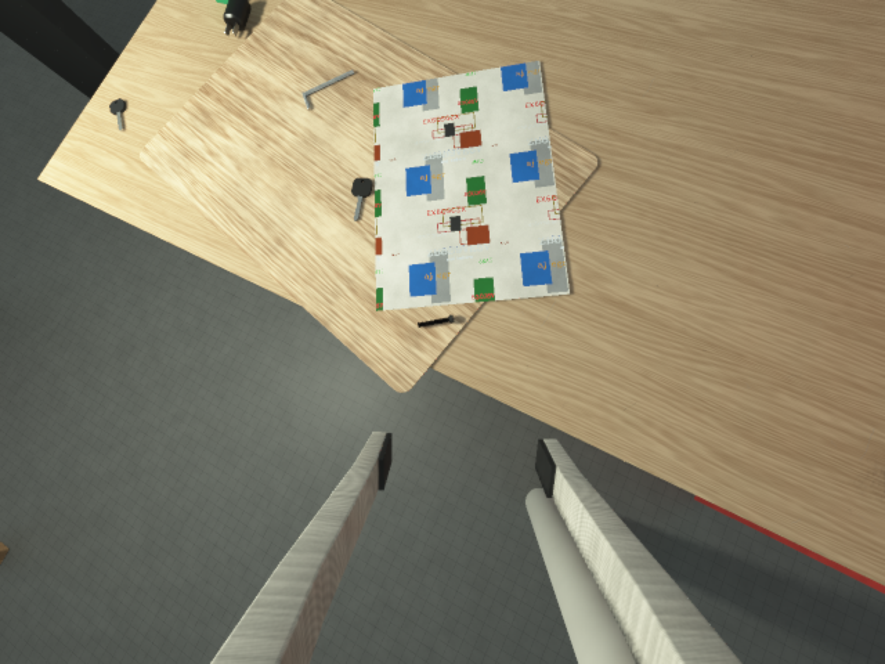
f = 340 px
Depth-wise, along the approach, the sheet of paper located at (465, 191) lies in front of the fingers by 28.1 cm.
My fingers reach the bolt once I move 2.1 cm left, 1.7 cm up and 21.4 cm forward.
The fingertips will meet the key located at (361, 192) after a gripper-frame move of 11.4 cm left, 15.8 cm up and 29.4 cm forward.
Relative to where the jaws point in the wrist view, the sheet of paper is 15.7 cm up.
